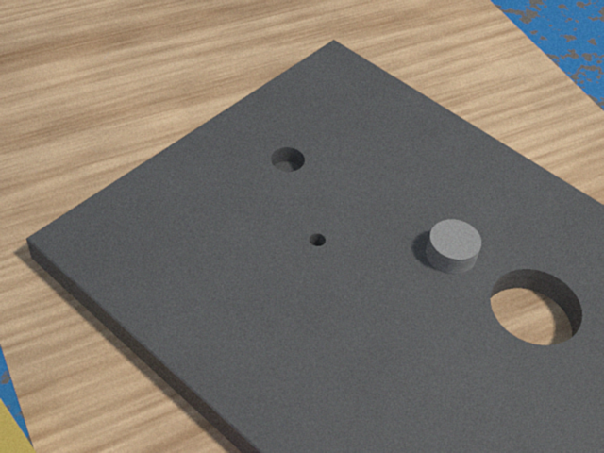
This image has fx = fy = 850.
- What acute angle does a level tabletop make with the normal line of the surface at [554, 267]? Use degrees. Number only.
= 90
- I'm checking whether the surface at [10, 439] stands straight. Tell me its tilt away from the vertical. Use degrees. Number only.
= 90
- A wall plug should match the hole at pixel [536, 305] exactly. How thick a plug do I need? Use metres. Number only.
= 0.033
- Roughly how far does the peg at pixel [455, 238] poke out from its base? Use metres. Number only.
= 0.009
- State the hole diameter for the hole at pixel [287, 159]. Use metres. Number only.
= 0.014
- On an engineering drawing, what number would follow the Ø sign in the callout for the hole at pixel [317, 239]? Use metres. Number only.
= 0.006
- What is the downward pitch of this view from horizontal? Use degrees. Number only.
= 50
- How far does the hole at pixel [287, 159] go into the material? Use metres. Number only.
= 0.008
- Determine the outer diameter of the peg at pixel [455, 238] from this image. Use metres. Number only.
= 0.019
